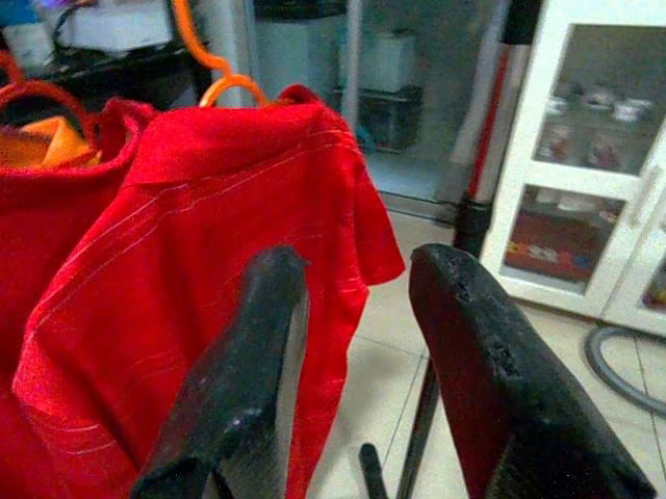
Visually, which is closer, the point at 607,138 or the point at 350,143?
the point at 350,143

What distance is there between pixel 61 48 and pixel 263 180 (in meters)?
1.117

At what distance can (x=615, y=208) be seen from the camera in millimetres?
1040

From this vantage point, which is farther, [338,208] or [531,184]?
[531,184]

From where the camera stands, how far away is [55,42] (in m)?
1.077

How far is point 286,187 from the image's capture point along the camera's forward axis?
361 millimetres

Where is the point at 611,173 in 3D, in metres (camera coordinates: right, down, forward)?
(0.654, -0.164, 0.996)

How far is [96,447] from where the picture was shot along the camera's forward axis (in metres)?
0.272

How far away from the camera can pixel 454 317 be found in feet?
0.251

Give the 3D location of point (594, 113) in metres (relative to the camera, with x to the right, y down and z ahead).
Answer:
(0.593, -0.293, 0.962)

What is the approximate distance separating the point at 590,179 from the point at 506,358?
1132mm

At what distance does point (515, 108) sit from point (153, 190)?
0.924ft

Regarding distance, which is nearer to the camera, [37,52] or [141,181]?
[141,181]

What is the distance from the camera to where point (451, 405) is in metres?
0.077

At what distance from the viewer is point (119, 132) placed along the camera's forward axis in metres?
0.296

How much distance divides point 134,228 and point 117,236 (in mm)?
12

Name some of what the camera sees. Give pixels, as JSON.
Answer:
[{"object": "orange hanger", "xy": [215, 64]}]

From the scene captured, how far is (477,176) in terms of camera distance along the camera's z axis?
1.191ft
